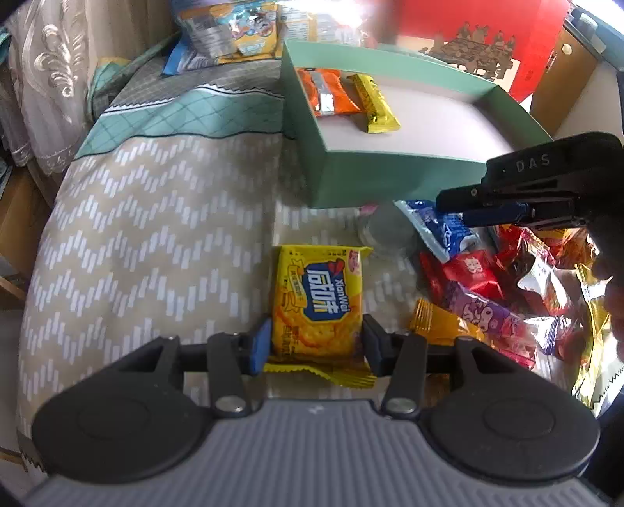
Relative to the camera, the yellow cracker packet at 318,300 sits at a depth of 14 cm.
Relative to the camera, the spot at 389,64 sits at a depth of 34 cm.
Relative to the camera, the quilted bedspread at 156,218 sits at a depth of 20 cm.
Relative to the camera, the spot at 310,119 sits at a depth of 21 cm.
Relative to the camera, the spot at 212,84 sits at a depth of 29 cm.
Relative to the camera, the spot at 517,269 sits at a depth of 20 cm.
